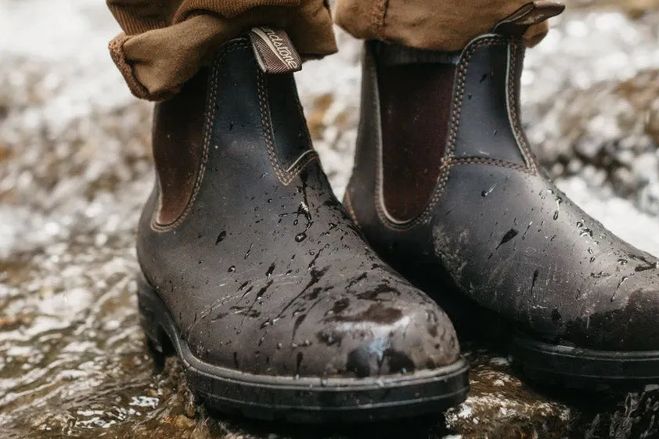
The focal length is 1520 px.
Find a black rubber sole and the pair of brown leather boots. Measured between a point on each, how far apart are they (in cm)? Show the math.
Black rubber sole: pixel (303, 390), depth ≈ 81.7 cm
Pair of brown leather boots: pixel (401, 248), depth ≈ 97.8 cm
Gap in the image plane ≈ 8.1 cm
Depth gap = 97.8 - 81.7 = 16.1 cm
Total distance = √(gap in the image plane² + depth gap²) = √(8.1² + 16.1²) = 18.0 cm
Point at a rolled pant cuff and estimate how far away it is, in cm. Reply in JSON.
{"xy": [207, 34], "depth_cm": 89.8}
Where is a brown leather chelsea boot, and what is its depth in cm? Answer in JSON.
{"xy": [526, 231], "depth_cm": 92.6}
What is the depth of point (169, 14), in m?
0.92
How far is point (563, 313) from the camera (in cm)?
88.8
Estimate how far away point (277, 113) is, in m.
0.94
